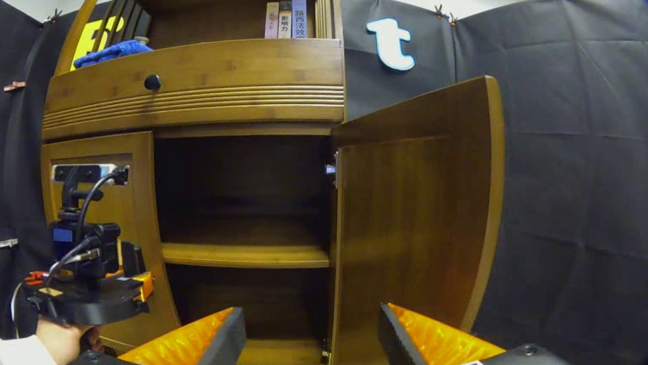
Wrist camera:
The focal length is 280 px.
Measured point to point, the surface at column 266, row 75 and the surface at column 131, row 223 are 332 mm apart.
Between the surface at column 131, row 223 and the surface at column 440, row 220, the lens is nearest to the surface at column 440, row 220.
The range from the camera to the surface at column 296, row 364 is 465 mm.
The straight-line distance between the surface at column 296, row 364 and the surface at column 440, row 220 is 526 mm.
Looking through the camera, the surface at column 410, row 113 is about 192 mm away.
